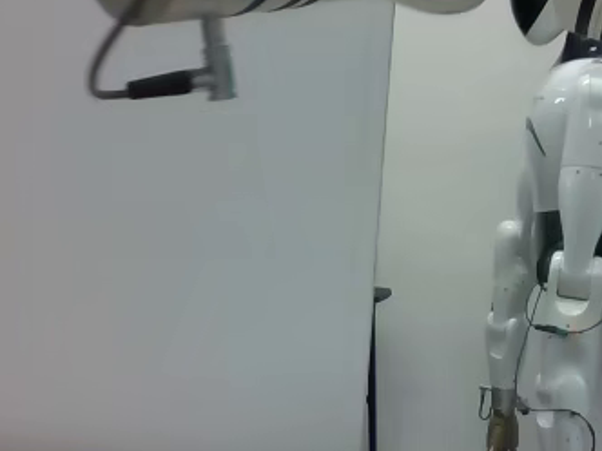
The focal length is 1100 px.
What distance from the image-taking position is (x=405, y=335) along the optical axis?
270.7 centimetres

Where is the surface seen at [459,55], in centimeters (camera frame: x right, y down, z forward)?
(37.6, -40.4, 261.0)

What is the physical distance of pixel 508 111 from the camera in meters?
2.597

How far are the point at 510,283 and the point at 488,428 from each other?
0.360 m

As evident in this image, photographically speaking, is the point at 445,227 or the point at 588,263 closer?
the point at 588,263

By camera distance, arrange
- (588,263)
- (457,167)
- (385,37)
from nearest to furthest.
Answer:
(385,37) < (588,263) < (457,167)

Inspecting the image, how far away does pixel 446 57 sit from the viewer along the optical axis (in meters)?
2.617

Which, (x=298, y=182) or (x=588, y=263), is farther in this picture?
(x=588, y=263)

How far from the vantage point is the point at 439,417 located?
2694 millimetres

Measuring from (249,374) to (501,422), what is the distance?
1.694 meters

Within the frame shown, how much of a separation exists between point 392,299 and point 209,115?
189.6 centimetres

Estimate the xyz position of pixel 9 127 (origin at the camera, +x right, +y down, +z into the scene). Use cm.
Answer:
(-22.7, -7.7, 87.3)

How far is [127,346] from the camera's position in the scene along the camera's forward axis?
0.874m

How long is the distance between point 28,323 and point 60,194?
10.6 centimetres

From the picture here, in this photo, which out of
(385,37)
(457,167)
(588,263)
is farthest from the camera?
(457,167)

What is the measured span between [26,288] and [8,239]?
41mm

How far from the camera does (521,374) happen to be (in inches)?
82.34

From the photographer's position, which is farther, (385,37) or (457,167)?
(457,167)

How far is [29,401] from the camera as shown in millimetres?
886

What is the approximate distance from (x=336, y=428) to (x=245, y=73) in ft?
0.934

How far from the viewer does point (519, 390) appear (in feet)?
6.878

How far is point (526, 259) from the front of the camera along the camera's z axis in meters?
2.343

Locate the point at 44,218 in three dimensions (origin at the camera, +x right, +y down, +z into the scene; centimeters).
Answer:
(-20.1, -0.6, 87.5)
